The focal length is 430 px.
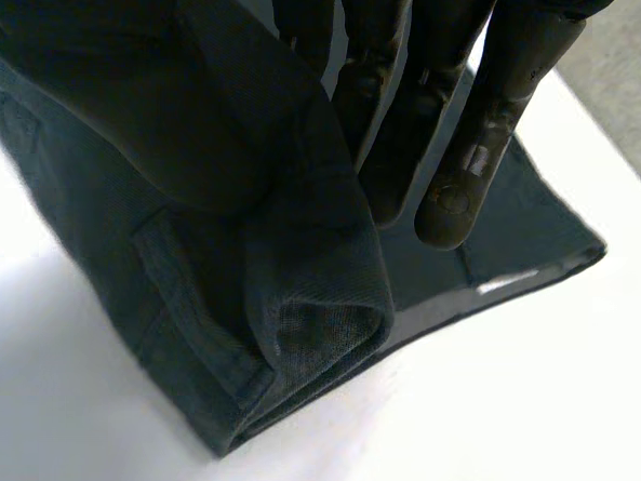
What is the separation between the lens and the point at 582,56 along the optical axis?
58.2cm

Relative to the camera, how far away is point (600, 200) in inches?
19.12

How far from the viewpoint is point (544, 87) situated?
557mm

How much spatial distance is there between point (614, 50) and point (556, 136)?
0.172 meters

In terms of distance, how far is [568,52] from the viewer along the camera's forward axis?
0.591m

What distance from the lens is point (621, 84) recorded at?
56.2 cm

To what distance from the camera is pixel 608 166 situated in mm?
539

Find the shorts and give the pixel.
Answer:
(294,305)

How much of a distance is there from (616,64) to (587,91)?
4.4cm

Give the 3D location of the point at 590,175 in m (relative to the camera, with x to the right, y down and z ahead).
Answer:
(0.318, -0.076, 0.503)

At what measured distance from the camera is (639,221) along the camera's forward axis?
509mm

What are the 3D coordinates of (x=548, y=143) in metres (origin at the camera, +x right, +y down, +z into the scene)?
(0.261, -0.111, 0.488)

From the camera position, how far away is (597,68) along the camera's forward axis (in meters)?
0.575
